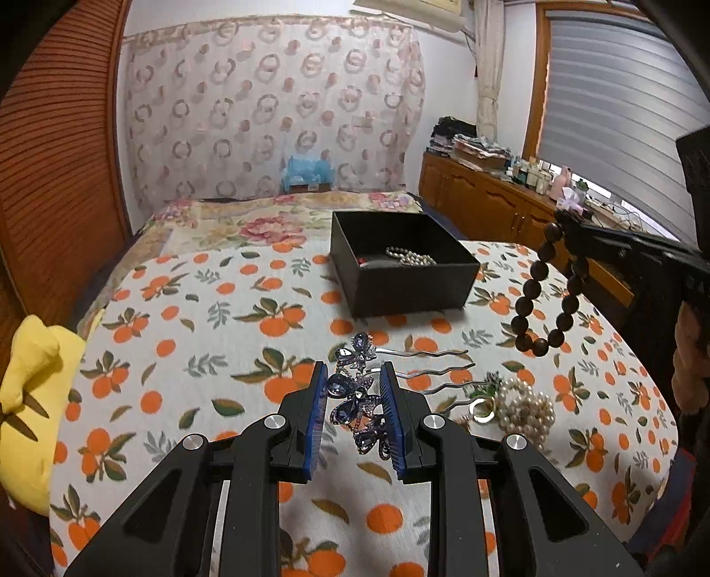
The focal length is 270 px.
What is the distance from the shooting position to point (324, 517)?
0.398 feet

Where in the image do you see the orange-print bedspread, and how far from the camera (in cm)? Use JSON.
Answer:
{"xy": [178, 337], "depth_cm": 21.3}

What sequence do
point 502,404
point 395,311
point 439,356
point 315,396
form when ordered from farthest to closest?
point 395,311
point 439,356
point 502,404
point 315,396

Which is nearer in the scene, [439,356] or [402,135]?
[439,356]

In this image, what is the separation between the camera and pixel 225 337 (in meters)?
0.220

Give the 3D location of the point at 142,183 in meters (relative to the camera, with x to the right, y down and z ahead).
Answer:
(-1.632, -0.915, 1.472)

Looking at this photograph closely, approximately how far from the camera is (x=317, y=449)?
78mm

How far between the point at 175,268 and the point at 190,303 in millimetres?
85

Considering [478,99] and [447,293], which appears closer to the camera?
[447,293]

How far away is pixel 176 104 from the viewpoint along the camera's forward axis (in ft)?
4.037

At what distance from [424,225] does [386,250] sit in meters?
0.061

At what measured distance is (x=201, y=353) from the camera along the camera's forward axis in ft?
0.669

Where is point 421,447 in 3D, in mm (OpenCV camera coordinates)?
(20, 43, 72)

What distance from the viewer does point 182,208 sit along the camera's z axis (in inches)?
42.95

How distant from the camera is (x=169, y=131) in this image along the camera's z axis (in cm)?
133.3

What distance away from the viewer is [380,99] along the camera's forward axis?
1662 millimetres

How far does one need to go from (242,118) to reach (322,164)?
0.720 meters

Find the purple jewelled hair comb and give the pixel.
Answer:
(359, 399)

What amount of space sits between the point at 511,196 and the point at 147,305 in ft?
5.616
